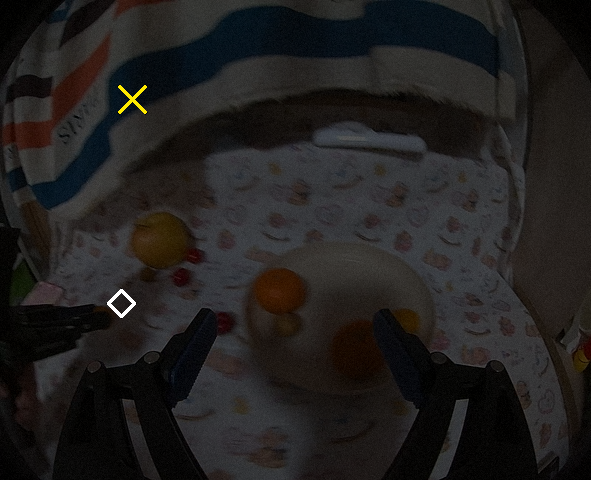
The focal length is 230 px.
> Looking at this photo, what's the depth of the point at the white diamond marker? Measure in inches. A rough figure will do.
10 inches
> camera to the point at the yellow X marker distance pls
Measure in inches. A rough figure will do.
6 inches
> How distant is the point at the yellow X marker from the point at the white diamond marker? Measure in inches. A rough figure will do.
11 inches
